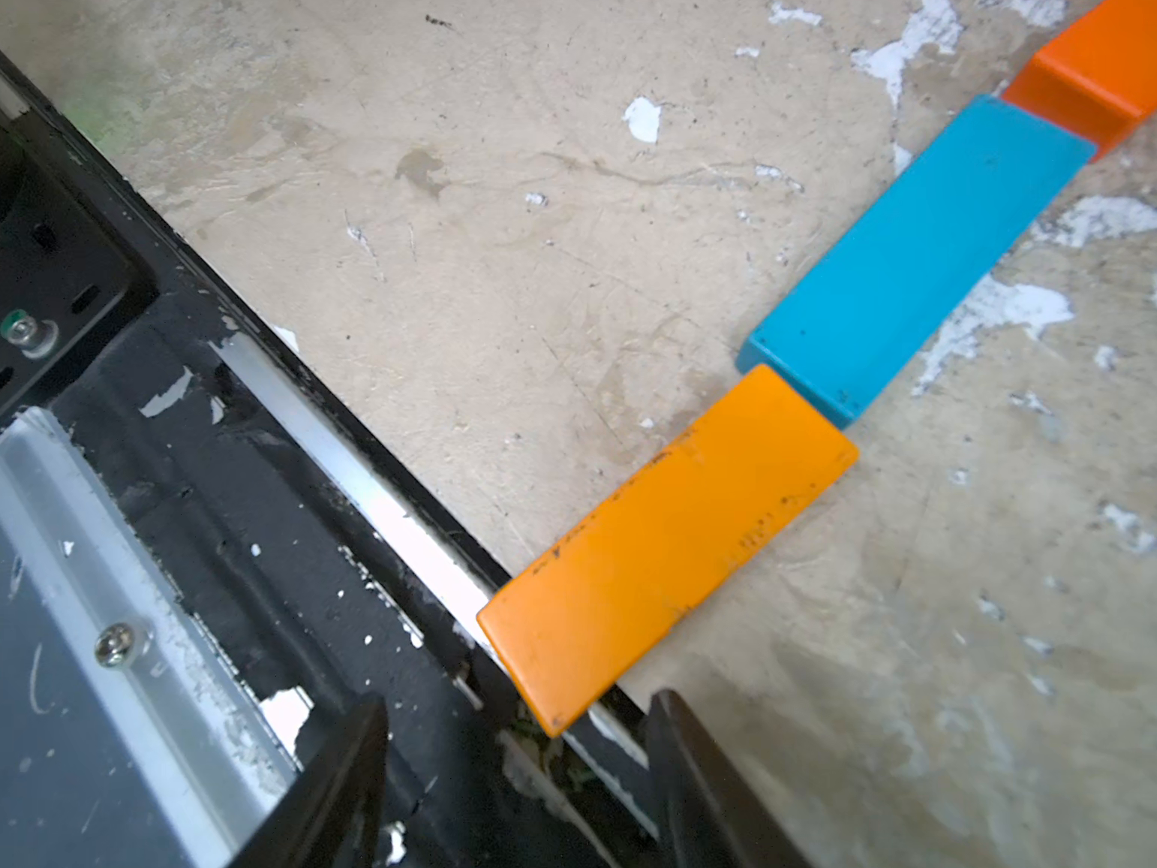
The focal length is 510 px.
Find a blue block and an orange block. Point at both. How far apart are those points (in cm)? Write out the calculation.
Blue block: pixel (875, 296), depth ≈ 11.9 cm
Orange block: pixel (695, 513), depth ≈ 11.1 cm
Difference across the image ≈ 6.4 cm
Depth difference = 11.9 - 11.1 = 0.8 cm
Distance = √(difference across the image² + depth difference²) = √(6.4² + 0.8²) = 6.4 cm
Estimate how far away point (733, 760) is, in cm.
11.0
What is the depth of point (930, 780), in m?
0.103
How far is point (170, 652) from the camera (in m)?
0.134
